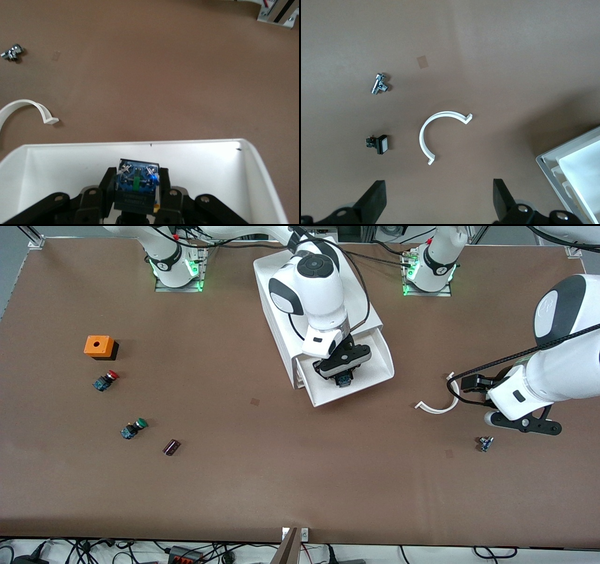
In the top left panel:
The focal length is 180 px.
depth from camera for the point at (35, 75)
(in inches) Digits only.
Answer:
19.9
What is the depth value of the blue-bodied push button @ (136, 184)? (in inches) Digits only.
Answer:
5.7
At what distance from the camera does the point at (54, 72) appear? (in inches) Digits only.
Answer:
19.7
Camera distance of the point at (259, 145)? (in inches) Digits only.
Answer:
14.8
